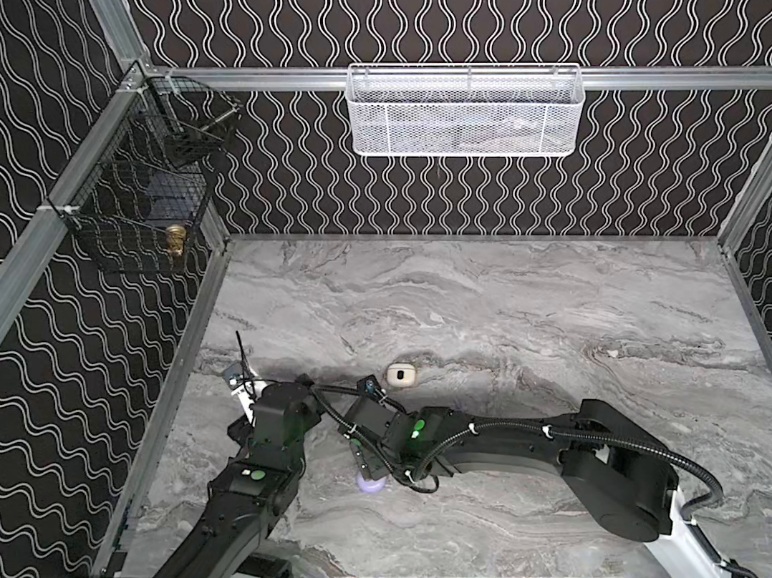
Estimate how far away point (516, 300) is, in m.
1.13
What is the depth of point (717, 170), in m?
1.13
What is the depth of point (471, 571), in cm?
80.1
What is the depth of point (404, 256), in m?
1.20
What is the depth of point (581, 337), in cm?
106.7
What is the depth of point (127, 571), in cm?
80.7
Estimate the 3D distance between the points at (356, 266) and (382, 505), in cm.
52.9
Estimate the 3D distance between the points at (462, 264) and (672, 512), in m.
0.72
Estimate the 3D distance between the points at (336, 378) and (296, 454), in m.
0.33
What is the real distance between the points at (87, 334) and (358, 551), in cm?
52.9
